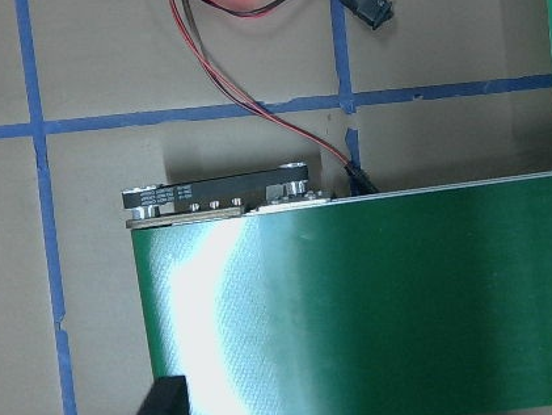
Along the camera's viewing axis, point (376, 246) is 39cm out.
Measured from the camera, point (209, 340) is 41cm away.
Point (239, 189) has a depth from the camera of 41cm.
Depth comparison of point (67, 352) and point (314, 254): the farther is point (67, 352).
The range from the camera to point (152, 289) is 41cm.
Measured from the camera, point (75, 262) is 50cm away.
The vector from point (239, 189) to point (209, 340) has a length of 10cm.
